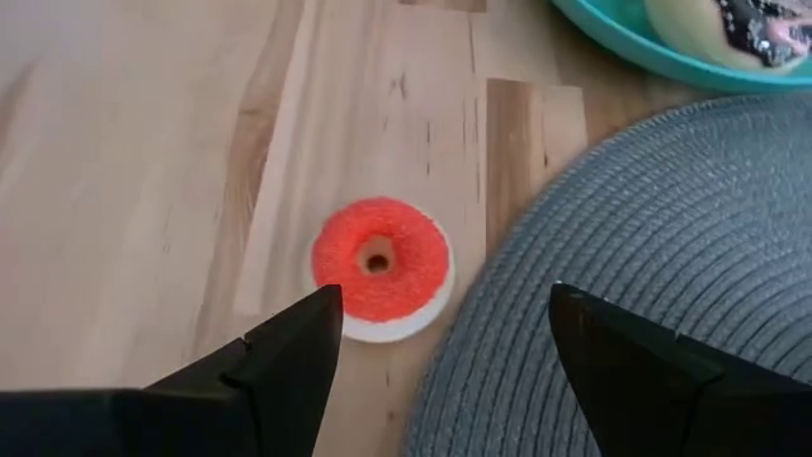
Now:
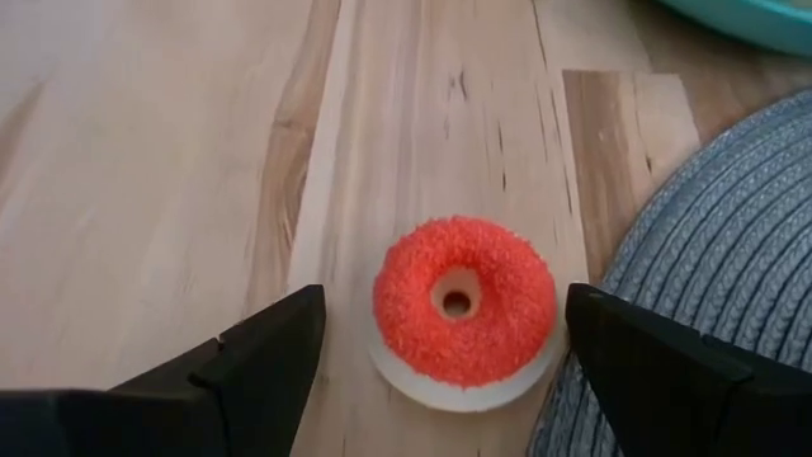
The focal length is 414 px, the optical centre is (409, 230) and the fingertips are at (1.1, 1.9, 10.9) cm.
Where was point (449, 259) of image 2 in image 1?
[371, 230]
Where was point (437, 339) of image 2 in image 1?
[355, 288]
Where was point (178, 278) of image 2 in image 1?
[158, 239]
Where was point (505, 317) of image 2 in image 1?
[407, 274]
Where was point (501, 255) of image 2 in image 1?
[409, 229]
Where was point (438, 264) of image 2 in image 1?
[362, 233]
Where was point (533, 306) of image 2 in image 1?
[428, 267]
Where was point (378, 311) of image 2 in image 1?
[314, 266]
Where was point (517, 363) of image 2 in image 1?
[413, 307]
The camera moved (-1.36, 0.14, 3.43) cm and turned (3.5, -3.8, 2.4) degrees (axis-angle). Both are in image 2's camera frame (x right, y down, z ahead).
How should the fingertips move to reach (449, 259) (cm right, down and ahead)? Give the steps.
Match in image 1: (371, 230)
Lens distortion: small
Corrected for the turn = (371, 230) rotated by (-3.5, 3.8, -2.4) degrees = (399, 256)
Disparity in x = 399 − 449 = -50 px
Pixels from centre = 399 − 409 = -10 px
Depth = (focal length × move right − pixels from centre × move ahead) ÷ disparity = (414 × (-1.36) − (-10) × 3.43) ÷ (-50) = (-563.04 − (-34.3)) ÷ (-50) = -528.74 ÷ (-50) = 10.6 cm
Right of the camera = (x − centre x) × depth ÷ focal length = (449 − 409) × 10.6 ÷ 414 = 1.0 cm
Down from the camera = (y − centre y) × depth ÷ focal length = (259 − 230) × 10.6 ÷ 414 = 0.7 cm
From the fingertips = (right, down, depth) − fingertips = (1.0, 0.7, 10.6) − (1.1, 1.9, 10.9) = (-0.1, -1.2, -0.3) cm
Would closing now pinch that exact spot? maybe
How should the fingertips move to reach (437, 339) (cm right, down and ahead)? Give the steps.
Match in image 1: (355, 288)
Lens distortion: small
Corrected for the turn = (355, 288) rotated by (-3.5, 3.8, -2.4) degrees = (385, 315)
Disparity in x = 385 − 437 = -52 px
Pixels from centre = 385 − 409 = -24 px
Depth = (focal length × move right − pixels from centre × move ahead) ÷ disparity = (414 × (-1.36) − (-24) × 3.43) ÷ (-52) = (-563.04 − (-82.32)) ÷ (-52) = -480.72 ÷ (-52) = 9.2 cm
Right of the camera = (x − centre x) × depth ÷ focal length = (437 − 409) × 9.2 ÷ 414 = 0.6 cm
Down from the camera = (y − centre y) × depth ÷ focal length = (339 − 230) × 9.2 ÷ 414 = 2.4 cm
From the fingertips = (right, down, depth) − fingertips = (0.6, 2.4, 9.2) − (1.1, 1.9, 10.9) = (-0.5, 0.5, -1.7) cm
Would closing now pinch that exact spot? yes
